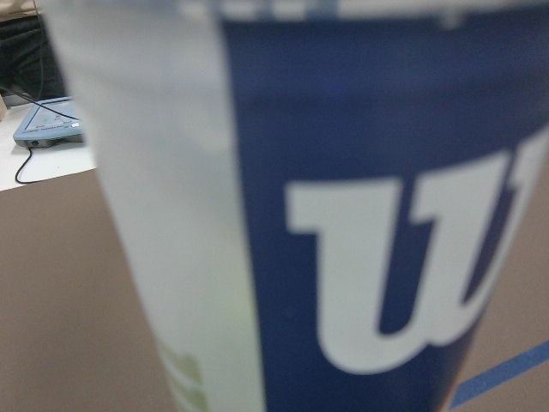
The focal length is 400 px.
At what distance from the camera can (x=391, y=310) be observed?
12.6 cm

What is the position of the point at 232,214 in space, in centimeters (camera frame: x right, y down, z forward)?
(-1.2, 0.2, 11.1)

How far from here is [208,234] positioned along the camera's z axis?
4.64 inches

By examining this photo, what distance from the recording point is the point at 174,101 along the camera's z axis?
0.368 ft

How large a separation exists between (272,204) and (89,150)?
775 millimetres

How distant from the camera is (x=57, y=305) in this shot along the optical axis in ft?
1.021

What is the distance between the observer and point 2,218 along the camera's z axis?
1.367 ft

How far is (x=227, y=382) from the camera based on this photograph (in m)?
0.138

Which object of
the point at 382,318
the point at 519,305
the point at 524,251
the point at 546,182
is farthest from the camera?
the point at 546,182

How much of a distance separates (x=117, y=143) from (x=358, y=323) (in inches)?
3.97

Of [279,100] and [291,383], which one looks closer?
[279,100]

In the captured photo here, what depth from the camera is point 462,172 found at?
0.415ft

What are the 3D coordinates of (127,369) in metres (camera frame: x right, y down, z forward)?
(-0.096, 0.106, 0.261)

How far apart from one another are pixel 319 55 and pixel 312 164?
2.7cm

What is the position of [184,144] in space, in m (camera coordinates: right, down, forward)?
(-0.026, -0.018, 0.113)

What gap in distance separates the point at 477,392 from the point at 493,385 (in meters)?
0.012

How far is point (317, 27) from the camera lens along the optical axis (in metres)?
0.099

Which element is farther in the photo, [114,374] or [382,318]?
[114,374]

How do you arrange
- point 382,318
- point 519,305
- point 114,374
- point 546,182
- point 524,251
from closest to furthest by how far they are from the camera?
point 382,318, point 114,374, point 519,305, point 524,251, point 546,182

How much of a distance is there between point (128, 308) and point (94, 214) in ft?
0.488

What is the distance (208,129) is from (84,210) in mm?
360

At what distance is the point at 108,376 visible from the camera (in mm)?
257
